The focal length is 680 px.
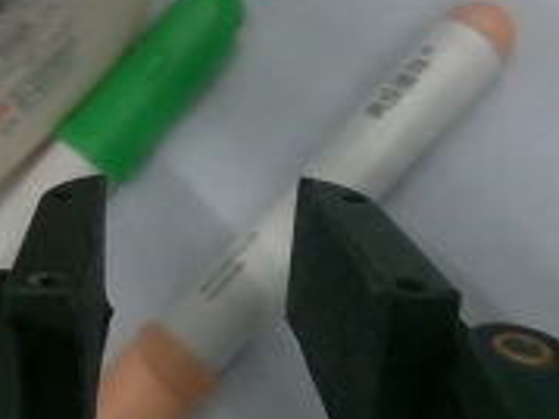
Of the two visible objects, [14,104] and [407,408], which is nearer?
[407,408]

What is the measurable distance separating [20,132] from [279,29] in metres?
0.063

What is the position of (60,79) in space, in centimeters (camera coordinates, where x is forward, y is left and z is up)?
(11.5, 3.9, 2.3)

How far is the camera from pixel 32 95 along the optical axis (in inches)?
4.36

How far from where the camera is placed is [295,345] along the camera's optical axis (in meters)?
0.136

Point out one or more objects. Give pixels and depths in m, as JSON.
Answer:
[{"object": "peach-capped marker", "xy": [391, 114], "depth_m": 0.134}, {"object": "green-capped marker", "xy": [151, 79], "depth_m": 0.132}]

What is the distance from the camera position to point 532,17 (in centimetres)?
15.3

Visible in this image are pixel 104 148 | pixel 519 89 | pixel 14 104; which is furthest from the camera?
pixel 519 89

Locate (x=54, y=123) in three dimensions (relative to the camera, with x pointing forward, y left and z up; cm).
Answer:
(12.5, 4.3, 1.7)

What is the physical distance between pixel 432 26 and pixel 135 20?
0.210ft

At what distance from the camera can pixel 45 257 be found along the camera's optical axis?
75 millimetres

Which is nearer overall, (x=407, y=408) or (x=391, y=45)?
(x=407, y=408)

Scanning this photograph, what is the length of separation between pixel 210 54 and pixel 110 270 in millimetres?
49

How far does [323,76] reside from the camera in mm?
149

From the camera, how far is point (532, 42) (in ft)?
0.499

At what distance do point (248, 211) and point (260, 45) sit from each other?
37 millimetres

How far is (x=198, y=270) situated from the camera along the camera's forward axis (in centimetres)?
13.8

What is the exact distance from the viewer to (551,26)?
0.153m
